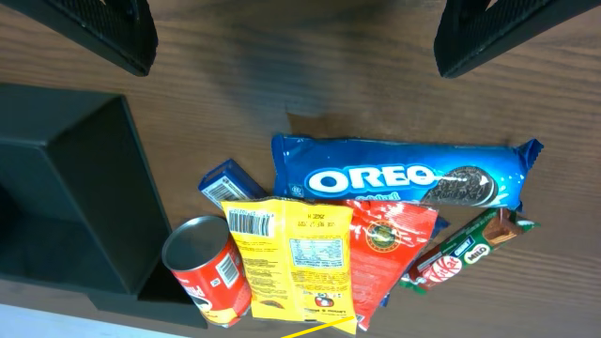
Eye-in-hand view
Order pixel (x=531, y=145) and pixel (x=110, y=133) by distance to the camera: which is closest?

It's pixel (x=531, y=145).

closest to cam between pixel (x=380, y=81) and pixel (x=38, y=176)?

Pretty sure it's pixel (x=380, y=81).

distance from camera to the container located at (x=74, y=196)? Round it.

Roughly 21 centimeters.

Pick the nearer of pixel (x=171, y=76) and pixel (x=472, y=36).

Pixel (x=472, y=36) is in front.

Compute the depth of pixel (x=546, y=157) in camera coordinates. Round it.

Around 23 centimeters.

